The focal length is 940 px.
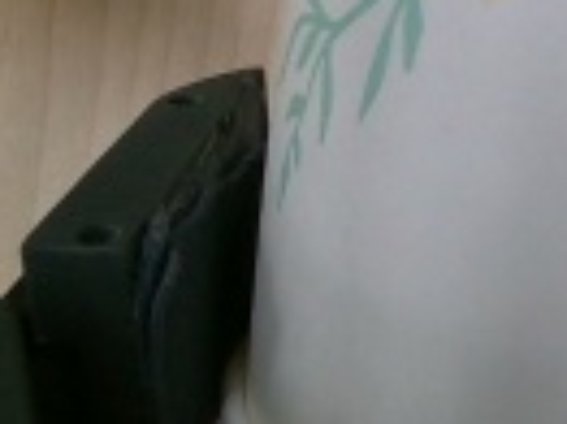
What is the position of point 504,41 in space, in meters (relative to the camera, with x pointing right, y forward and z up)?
(0.013, 0.053, 0.010)

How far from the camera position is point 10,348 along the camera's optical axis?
6.8 cm

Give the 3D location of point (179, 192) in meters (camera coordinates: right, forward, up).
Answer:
(-0.008, 0.077, 0.002)

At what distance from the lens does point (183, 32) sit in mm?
208

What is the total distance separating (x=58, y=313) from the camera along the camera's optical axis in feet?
0.23

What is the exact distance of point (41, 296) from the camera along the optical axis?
0.07 metres

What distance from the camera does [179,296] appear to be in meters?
0.07

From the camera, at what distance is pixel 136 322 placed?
69 millimetres

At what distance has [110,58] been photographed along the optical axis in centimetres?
21.0

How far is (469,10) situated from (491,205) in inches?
0.46

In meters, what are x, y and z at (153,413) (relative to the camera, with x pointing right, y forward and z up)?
(-0.008, 0.070, -0.014)

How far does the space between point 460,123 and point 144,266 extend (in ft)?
0.09

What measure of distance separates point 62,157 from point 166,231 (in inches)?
5.50

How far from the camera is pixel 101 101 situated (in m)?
0.21

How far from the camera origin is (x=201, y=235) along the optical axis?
0.252 feet

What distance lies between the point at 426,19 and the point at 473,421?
2.5 cm

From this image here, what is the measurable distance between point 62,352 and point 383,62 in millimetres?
31

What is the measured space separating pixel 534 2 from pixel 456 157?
10mm
